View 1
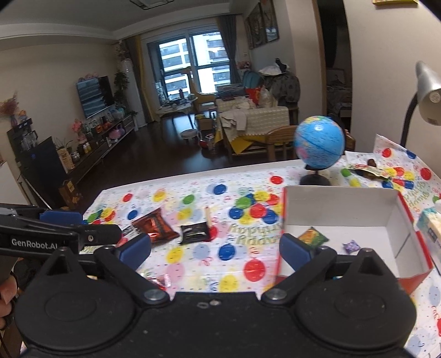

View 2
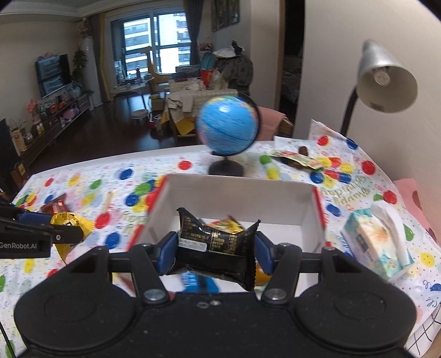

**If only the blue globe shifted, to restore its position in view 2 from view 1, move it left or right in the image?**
left

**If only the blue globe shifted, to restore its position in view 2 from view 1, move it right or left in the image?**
left

